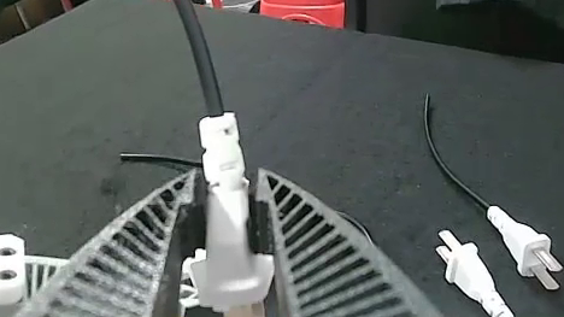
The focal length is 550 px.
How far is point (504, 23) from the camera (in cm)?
46.8
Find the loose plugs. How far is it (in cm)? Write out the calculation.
Location: (471, 268)
Edges: (458, 287), (488, 271)
Size in the image = sqrt((488 - 458)^2 + (287 - 271)^2) = 34 px
Real size: about 1.6 cm
Distance = focal length * real size / size in the image = 550 * 1.6 / 34 = 25.9 cm
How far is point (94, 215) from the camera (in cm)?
35.5
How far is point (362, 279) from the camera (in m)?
0.09
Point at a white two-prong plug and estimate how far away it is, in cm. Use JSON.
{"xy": [225, 252], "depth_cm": 12.4}
